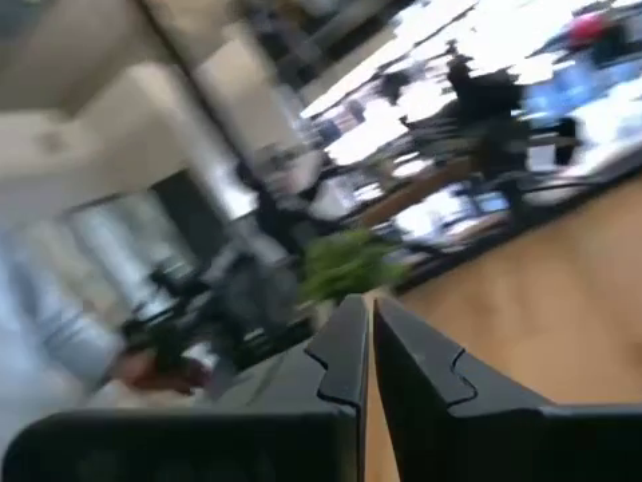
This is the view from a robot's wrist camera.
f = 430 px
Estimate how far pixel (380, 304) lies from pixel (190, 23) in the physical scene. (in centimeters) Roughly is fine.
Roughly 290 centimeters.

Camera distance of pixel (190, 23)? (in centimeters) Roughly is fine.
Roughly 257 centimeters.

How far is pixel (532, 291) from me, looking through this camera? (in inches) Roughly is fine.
Roughly 20 inches.

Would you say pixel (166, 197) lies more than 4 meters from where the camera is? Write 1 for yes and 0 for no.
0

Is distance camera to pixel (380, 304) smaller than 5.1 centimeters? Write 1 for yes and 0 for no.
0

